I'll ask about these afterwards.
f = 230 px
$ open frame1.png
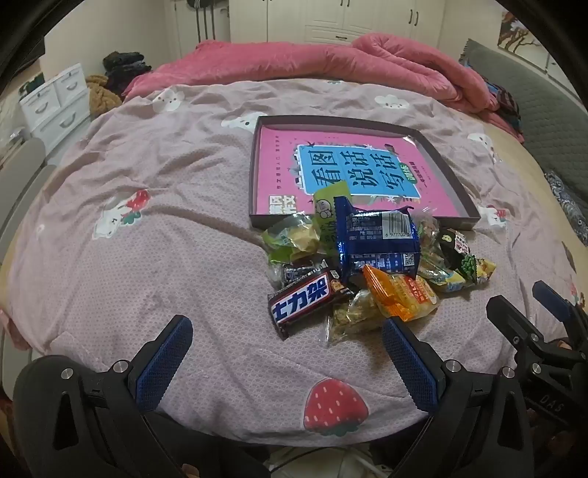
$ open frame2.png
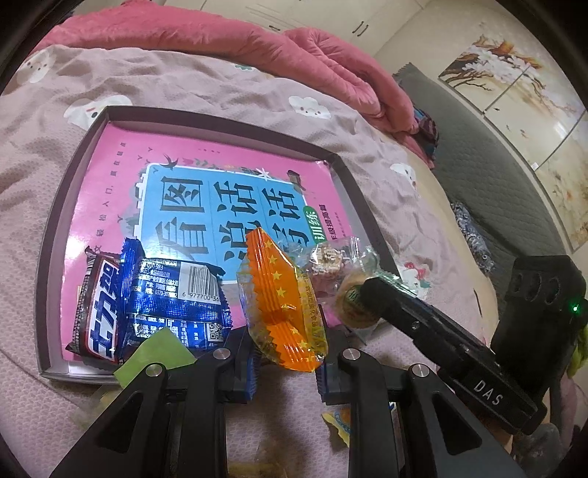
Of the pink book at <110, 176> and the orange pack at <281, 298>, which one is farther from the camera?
pink book
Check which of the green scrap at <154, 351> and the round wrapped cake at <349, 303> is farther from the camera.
round wrapped cake
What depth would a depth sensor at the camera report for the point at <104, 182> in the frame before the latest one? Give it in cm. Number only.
27
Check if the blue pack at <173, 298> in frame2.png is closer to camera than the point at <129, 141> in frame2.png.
Yes.
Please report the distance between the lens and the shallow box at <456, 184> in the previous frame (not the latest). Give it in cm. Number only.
27
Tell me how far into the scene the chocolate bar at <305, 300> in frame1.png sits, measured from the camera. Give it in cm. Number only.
18
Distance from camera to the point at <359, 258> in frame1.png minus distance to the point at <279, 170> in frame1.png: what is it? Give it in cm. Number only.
-12
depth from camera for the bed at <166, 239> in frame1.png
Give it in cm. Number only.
22
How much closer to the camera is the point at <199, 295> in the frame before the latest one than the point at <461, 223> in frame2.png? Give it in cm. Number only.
74
